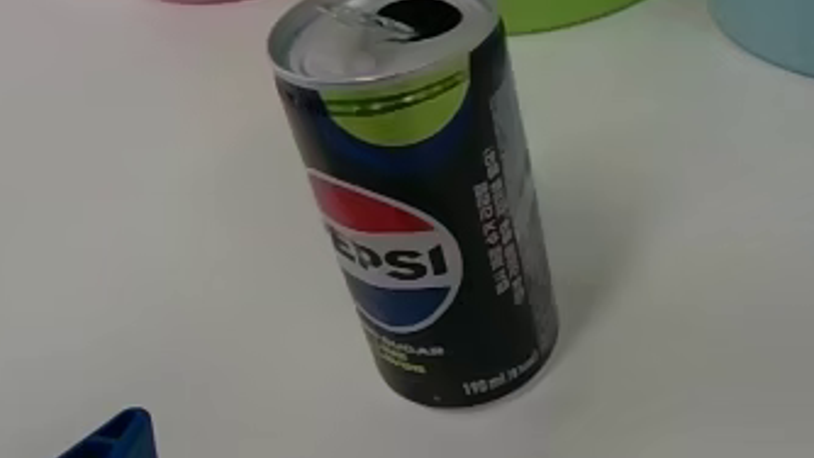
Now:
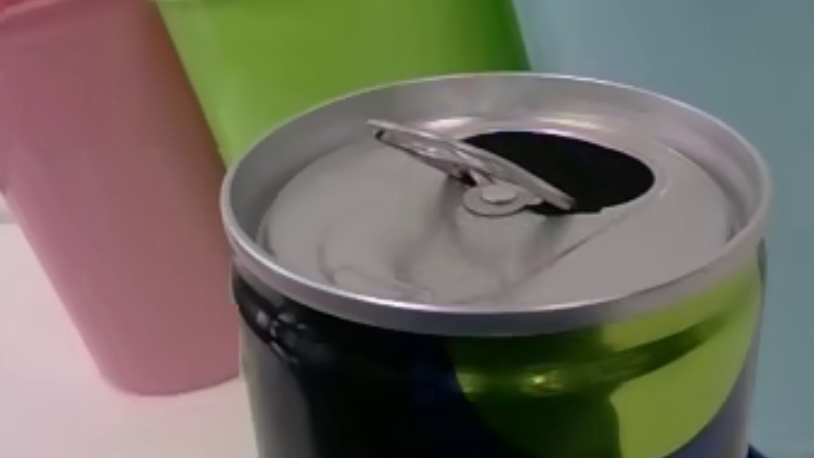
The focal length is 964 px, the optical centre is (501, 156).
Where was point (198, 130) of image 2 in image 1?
out of view
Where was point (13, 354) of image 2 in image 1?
out of view
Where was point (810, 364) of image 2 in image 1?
out of view
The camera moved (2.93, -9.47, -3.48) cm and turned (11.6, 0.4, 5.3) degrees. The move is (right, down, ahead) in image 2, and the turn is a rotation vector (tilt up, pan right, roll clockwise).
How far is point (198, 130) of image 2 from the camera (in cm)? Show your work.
Same point in image 1: out of view, so can't triangulate
Estimated depth ≈ 46.4 cm
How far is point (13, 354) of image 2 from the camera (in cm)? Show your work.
Same point in image 1: out of view, so can't triangulate
Estimated depth ≈ 60.8 cm
